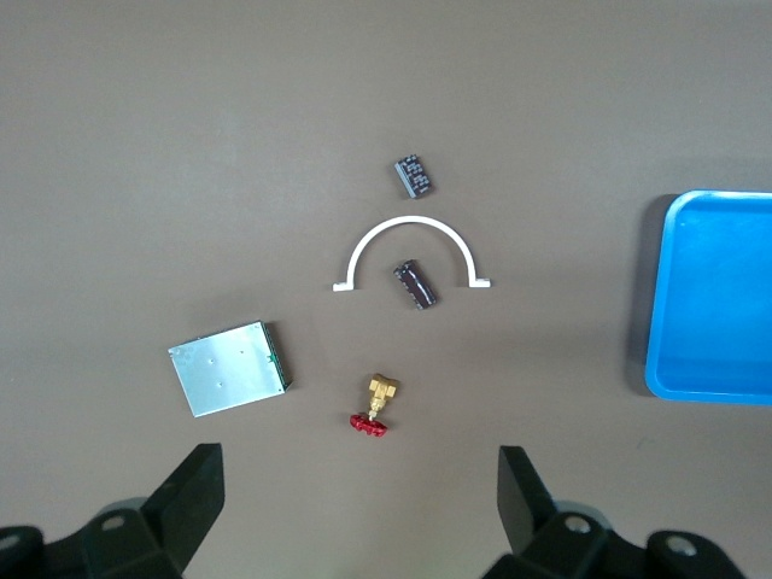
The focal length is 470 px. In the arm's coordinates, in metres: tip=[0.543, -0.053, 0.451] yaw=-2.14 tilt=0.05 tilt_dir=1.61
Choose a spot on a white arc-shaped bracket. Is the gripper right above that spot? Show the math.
White arc-shaped bracket: pixel (475, 282)
Going straight down, the gripper lands at: (396, 300)
Error right in the image ≈ 0.099 m
Error up in the image ≈ 0.024 m
Image right, in the arm's axes = (cos(yaw), sin(yaw)) = (cos(-2.14), sin(-2.14)) = (-0.539, -0.842)
Image up, in the arm's axes = (-sin(yaw), cos(yaw)) = (0.842, -0.539)
Move = error right × image right + error up × image up = 0.099 × (-0.539, -0.842) + 0.024 × (0.842, -0.539) = (-0.033, -0.096) m
Goal = tip + move = (0.543, -0.053) + (-0.033, -0.096) = (0.510, -0.149) m
Distance to move = √((-0.033)² + (-0.096)²) = 0.102 m
Lined up (within 0.02 m)? 0.102 ≥ 0.02, so no
